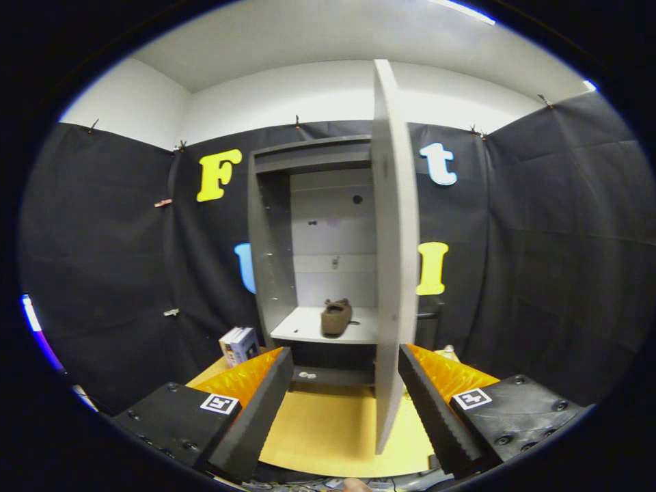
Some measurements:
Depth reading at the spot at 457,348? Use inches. Depth: 42.8 inches.
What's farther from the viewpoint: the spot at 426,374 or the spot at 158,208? That would be the spot at 158,208.
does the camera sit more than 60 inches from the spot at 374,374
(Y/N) N
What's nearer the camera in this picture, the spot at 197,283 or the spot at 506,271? It looks like the spot at 506,271 is nearer.
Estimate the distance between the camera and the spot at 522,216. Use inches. Depth: 30.0 inches.
